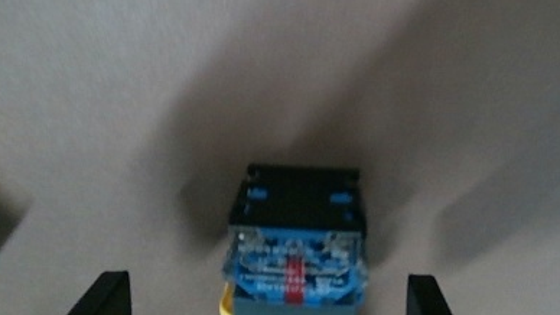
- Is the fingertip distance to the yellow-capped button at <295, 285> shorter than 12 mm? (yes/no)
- No
